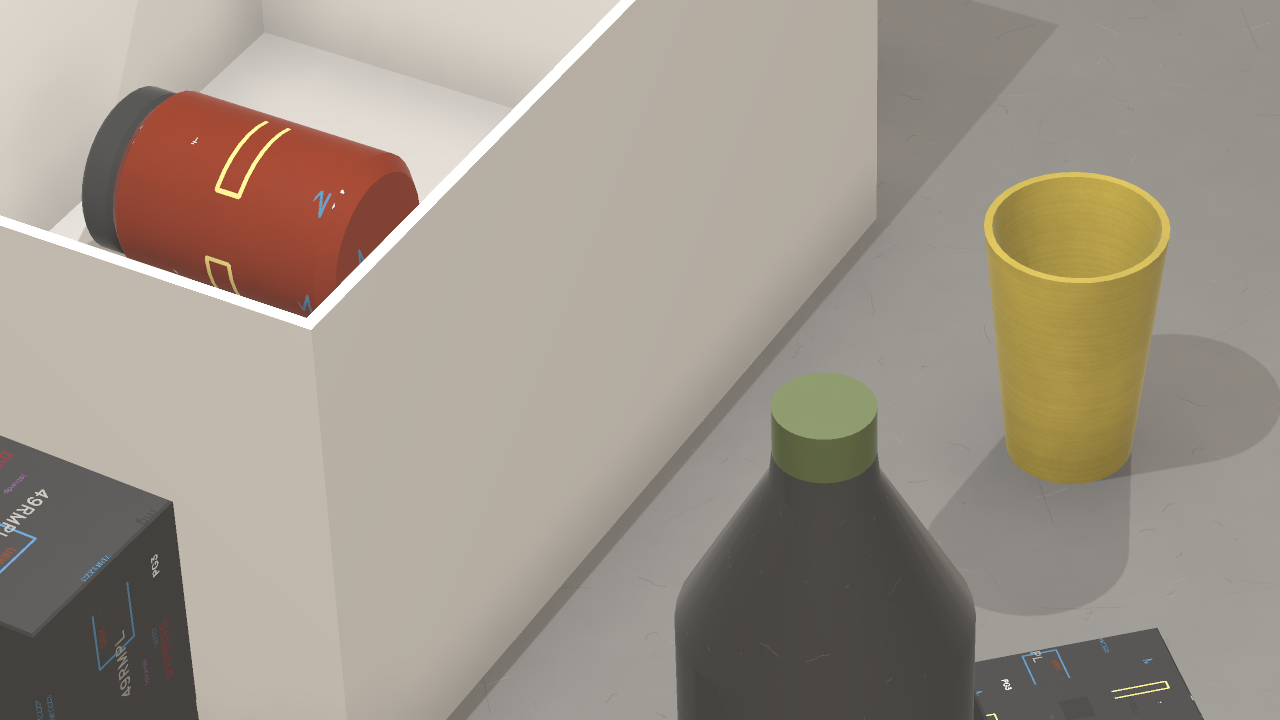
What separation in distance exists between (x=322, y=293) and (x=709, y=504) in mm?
176

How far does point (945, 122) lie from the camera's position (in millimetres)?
1937

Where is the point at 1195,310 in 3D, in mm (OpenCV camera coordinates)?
(221, -20, 1831)

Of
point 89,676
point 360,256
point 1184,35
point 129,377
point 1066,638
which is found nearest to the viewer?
point 89,676

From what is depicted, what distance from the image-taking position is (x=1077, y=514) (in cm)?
173.6

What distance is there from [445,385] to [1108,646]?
243 mm

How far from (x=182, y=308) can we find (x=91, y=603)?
141mm

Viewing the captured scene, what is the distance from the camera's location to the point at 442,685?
5.398ft

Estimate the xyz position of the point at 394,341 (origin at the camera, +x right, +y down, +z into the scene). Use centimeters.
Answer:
(-8.2, -0.6, 153.4)

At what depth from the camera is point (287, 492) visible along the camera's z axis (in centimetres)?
153.1

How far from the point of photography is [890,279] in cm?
185.3

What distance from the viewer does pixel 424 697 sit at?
163.5 centimetres

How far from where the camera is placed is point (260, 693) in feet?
5.252

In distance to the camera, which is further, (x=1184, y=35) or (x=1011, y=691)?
(x=1184, y=35)

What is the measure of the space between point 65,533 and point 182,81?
0.565m

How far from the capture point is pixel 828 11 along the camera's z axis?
5.834 ft

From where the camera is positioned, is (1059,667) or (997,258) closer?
(1059,667)
